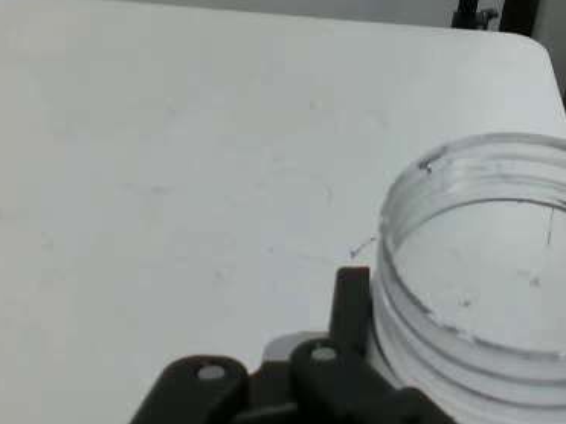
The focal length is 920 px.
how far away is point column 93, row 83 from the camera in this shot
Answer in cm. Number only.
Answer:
65
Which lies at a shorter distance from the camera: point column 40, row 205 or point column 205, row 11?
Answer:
point column 40, row 205
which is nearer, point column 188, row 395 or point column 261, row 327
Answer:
point column 188, row 395
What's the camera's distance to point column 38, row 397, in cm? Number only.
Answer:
44
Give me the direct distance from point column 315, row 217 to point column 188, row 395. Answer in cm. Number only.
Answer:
41
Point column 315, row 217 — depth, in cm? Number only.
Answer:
54
